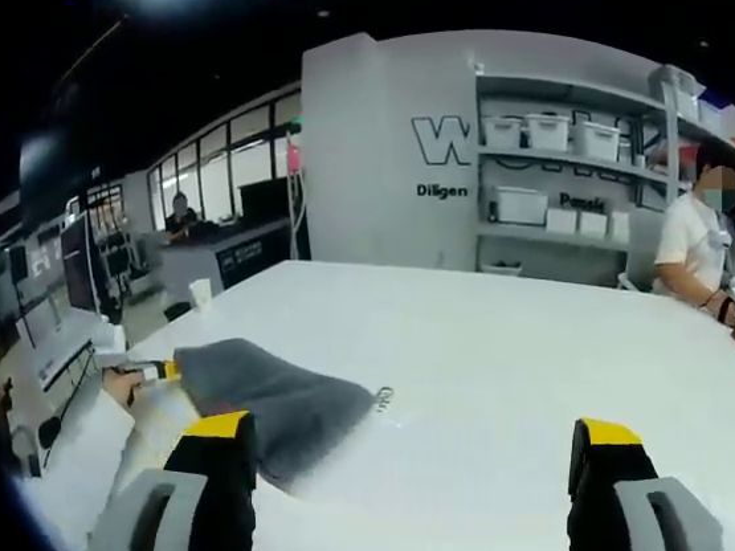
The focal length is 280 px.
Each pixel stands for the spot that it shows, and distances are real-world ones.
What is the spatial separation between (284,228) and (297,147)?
0.839 metres

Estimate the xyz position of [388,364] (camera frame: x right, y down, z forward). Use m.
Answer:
(0.035, 0.155, 0.469)

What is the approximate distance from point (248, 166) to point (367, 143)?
7.452 feet

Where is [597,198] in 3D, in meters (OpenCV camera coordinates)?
(1.969, -0.731, 1.770)

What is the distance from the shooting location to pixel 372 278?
2.848 ft

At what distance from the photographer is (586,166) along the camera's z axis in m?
1.732

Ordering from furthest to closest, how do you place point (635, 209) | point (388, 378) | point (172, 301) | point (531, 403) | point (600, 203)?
point (172, 301), point (600, 203), point (635, 209), point (388, 378), point (531, 403)

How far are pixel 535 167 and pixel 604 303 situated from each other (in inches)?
74.30

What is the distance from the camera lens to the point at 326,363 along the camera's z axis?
486mm

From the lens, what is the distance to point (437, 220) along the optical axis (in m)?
2.488

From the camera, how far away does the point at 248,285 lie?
3.042 ft

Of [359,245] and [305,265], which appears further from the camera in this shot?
[359,245]

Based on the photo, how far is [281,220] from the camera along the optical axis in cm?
271.4

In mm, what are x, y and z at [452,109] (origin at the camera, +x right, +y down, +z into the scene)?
(695, -1493, 2093)

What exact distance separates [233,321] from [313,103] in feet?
8.415

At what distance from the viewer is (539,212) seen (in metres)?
1.771

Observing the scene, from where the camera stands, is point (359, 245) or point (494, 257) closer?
point (494, 257)

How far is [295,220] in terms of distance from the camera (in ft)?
9.055

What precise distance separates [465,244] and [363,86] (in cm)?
181.6

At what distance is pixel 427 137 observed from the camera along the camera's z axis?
2277mm

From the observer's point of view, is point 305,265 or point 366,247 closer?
point 305,265

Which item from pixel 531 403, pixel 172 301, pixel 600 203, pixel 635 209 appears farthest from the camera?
pixel 172 301

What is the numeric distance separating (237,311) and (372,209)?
211.7 cm
